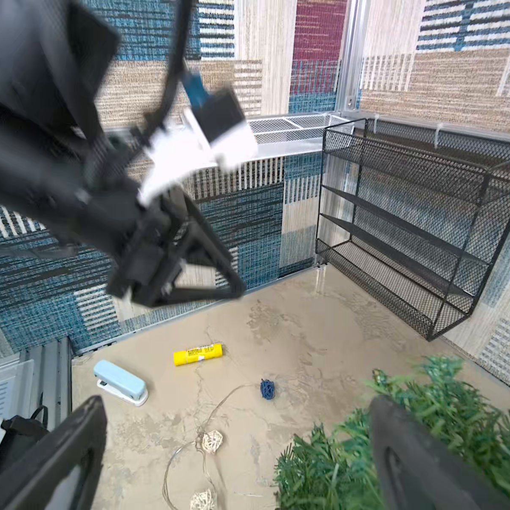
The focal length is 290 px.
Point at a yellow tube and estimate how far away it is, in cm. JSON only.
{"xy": [194, 355], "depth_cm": 58.4}
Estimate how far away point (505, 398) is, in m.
0.513
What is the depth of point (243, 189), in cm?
70.5
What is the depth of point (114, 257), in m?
0.201
